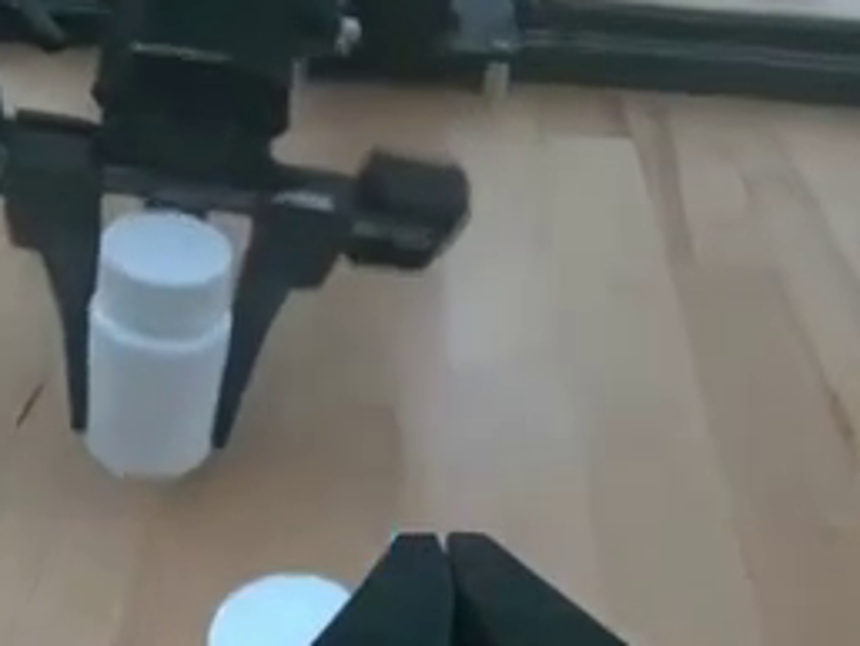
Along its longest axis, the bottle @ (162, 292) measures 3.1 inches.
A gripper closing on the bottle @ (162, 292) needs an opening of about 1.5 inches.
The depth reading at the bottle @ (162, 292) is 11.2 inches.
